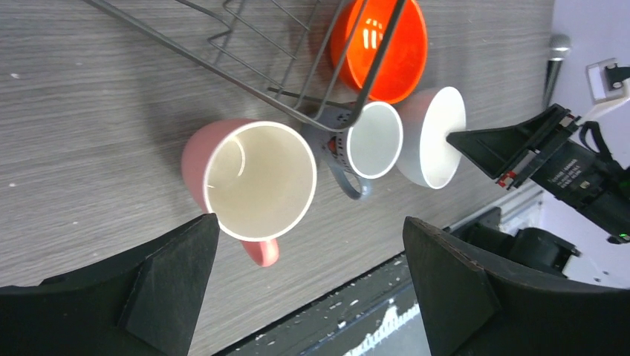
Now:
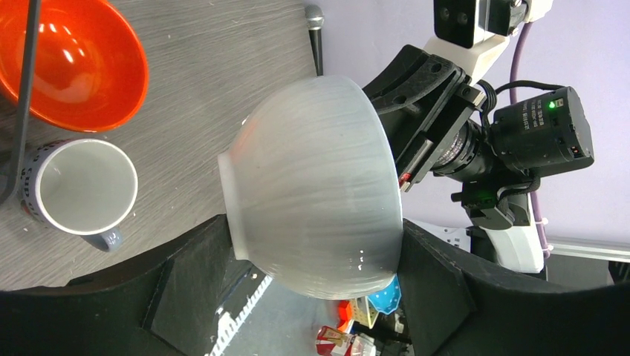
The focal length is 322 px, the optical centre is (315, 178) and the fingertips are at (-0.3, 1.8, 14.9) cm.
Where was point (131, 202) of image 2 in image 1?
[397, 154]
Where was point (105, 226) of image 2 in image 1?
[379, 172]
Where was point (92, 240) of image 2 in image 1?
[346, 190]
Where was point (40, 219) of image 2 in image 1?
[342, 159]
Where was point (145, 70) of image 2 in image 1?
[424, 63]
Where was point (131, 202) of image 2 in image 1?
[396, 154]
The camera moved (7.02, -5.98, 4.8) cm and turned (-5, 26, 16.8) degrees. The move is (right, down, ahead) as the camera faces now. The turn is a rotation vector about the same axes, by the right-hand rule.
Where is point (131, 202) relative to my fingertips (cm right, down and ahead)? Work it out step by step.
Same point in image 1: (397, 154)
Lens distortion: small
With the camera's turn undone = (397, 154) rotated by (5, -26, -16.8) degrees = (235, 124)
Shift in x = 235 - 131 = 104 px
Pixels from centre = 235 - 315 = -80 px
Depth = (focal length * move right - pixels from centre * move ahead) / shift = (322 * 7.02 - (-80) * 4.8) / 104 = (2260.44 - (-384)) / 104 = 2644.44 / 104 = 25.4 cm
Right of the camera = (x - centre x) * depth / focal length = (131 - 315) * 25.4 / 322 = -14.5 cm
Down from the camera = (y - centre y) * depth / focal length = (202 - 178) * 25.4 / 322 = 1.9 cm
From the fingertips = (right, down, depth) - fingertips = (-14.5, 1.9, 25.4) - (-0.3, 1.8, 14.9) = (-14.2, 0.1, 10.5) cm
Would the fingertips close on that exact spot? no
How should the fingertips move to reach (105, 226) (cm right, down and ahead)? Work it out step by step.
Same point in image 1: (379, 172)
Lens distortion: small
With the camera's turn undone = (379, 172) rotated by (5, -26, -16.8) degrees = (223, 147)
Shift in x = 223 - 105 = 118 px
Pixels from centre = 223 - 315 = -92 px
Depth = (focal length * move right - pixels from centre * move ahead) / shift = (322 * 7.02 - (-92) * 4.8) / 118 = (2260.44 - (-441.6)) / 118 = 2702.04 / 118 = 22.9 cm
Right of the camera ≈ -15.1 cm
Down from the camera ≈ 3.4 cm
From the fingertips = (right, down, depth) - fingertips = (-15.1, 3.4, 22.9) - (-0.3, 1.8, 14.9) = (-14.8, 1.6, 8.0) cm
Would the fingertips close on that exact spot? no
